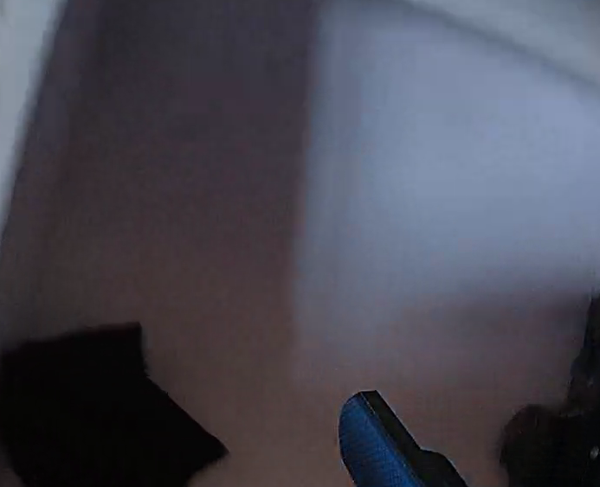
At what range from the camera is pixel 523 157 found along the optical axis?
0.979 ft

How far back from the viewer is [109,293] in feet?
0.701

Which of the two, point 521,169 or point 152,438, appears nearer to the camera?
point 152,438

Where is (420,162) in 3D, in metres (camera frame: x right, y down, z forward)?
(0.064, -0.041, 0.272)

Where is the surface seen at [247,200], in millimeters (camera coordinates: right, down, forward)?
(-24, -19, 239)

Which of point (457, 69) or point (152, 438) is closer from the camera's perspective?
point (152, 438)

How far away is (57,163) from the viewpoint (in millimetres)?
202

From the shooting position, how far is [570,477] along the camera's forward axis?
0.824 feet

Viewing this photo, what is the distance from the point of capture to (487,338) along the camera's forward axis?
27.2 cm

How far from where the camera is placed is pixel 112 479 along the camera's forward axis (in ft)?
0.669

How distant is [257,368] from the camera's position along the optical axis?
230 mm

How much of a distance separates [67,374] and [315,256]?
12.1 centimetres

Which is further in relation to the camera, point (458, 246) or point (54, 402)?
point (458, 246)

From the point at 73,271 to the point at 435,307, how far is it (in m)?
0.174

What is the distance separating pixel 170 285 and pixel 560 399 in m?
0.240

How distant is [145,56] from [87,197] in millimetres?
74

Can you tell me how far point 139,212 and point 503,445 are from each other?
228 mm

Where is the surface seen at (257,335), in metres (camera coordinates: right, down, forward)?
(-0.018, 0.040, 0.232)

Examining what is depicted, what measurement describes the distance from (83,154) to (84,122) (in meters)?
0.015

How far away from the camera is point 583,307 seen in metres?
0.305

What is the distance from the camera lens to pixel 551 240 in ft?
0.982
